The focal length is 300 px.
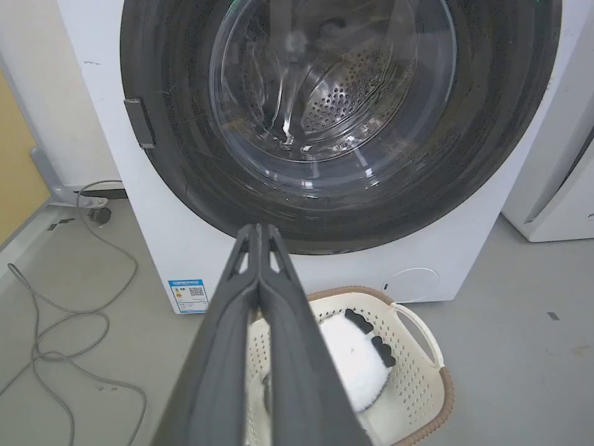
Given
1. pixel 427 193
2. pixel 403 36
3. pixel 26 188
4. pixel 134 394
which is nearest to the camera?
pixel 403 36

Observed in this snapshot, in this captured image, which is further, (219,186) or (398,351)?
(398,351)

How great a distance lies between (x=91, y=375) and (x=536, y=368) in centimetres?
87.6

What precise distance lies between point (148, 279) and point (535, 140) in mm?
1057

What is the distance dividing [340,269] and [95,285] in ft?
2.116

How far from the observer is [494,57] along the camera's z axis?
13.70 inches

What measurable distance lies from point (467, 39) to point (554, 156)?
584 mm

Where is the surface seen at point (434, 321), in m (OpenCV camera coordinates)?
(0.292, 0.211, 0.685)

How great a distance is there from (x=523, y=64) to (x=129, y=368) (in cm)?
80.2

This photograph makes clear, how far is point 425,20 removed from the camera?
356mm

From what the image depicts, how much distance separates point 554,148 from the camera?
2.446 feet

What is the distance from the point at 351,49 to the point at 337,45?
19 millimetres

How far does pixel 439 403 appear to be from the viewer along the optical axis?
1.390ft

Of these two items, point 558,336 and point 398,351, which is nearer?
point 398,351

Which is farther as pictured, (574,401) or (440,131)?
(574,401)

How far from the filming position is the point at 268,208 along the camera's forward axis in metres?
0.458

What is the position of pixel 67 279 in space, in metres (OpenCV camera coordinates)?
(-0.636, 0.159, 0.772)

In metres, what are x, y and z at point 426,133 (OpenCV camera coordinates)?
(0.178, -0.125, 0.435)

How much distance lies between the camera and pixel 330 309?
0.563 metres

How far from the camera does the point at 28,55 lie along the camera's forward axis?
0.733m

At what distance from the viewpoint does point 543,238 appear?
2.796 ft

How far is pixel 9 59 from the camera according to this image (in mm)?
732

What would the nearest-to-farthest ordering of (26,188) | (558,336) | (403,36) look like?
(403,36), (558,336), (26,188)
